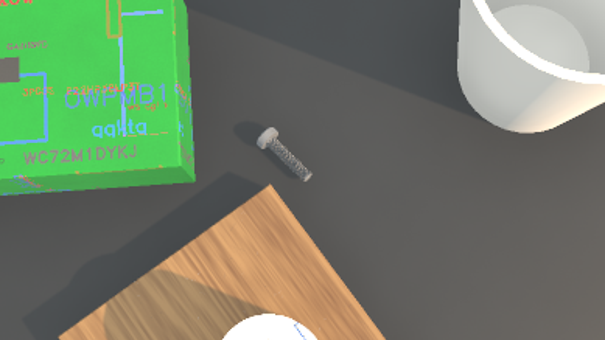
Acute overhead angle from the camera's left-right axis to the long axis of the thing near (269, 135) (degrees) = 45 degrees
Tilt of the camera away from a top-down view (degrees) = 13 degrees
